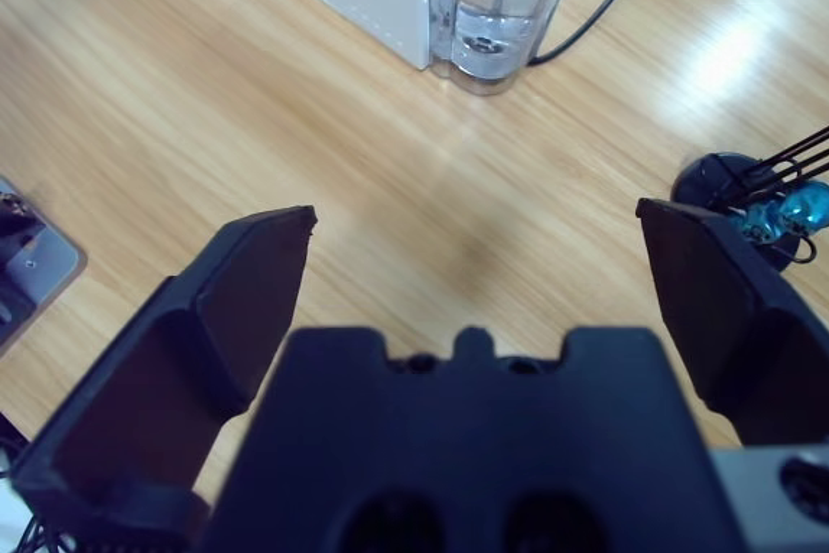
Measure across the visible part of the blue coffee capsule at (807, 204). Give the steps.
Actual span ≈ 2.8 cm
Endpoints: (797, 188), (821, 227)
Span in pixels = sqrt((821 - 797)^2 + (227 - 188)^2) = 46 px
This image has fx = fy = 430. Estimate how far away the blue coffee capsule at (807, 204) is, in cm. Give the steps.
Distance from the camera = focal length * actual span / span in pixels = 430 * 2.8 / 46 = 26.2 cm
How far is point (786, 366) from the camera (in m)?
0.075
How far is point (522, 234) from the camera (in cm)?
33.9
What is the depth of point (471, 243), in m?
0.333
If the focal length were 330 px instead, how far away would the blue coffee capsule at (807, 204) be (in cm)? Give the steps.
Distance from the camera = focal length * actual span / span in pixels = 330 * 2.8 / 46 = 20.1 cm
